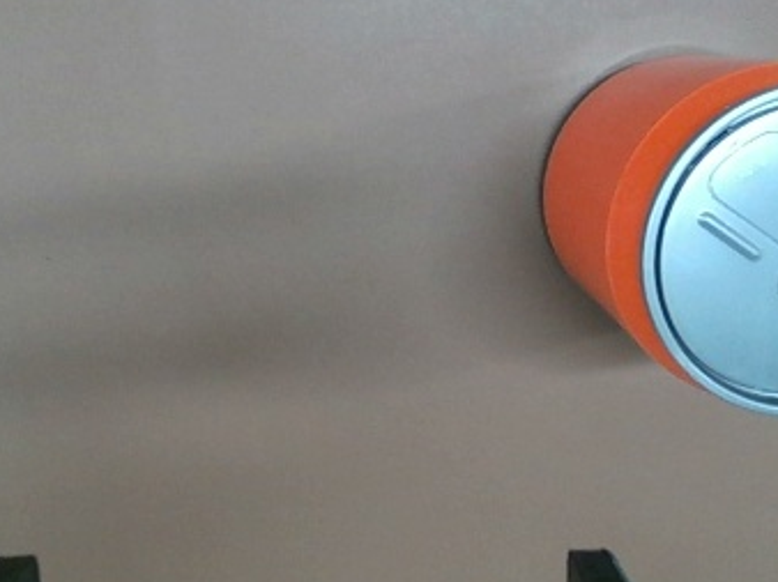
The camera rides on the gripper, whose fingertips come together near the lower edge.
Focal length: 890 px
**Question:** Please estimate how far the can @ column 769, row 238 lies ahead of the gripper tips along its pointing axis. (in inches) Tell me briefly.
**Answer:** Looks like 10.2 inches.

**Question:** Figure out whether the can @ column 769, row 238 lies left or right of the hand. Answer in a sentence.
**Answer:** I'd say right.

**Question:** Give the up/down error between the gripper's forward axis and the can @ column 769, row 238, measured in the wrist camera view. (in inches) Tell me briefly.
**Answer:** About 1.2 inches up.

